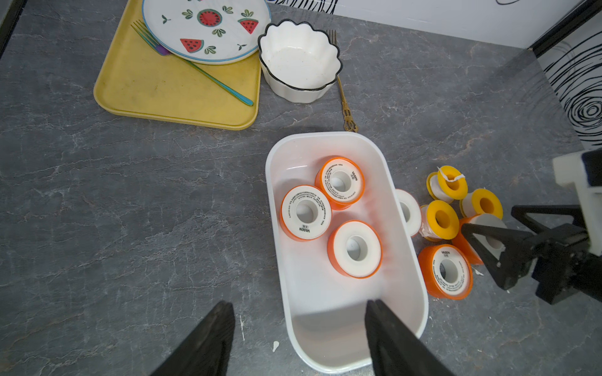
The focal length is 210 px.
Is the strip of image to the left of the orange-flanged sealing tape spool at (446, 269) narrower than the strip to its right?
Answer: No.
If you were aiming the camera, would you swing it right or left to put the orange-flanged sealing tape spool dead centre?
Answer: Right.
